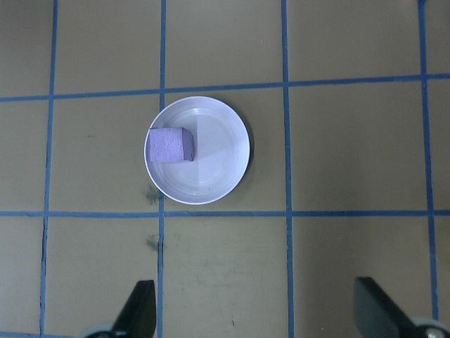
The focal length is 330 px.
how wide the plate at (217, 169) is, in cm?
19.7 cm
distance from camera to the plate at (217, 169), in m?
0.610 m
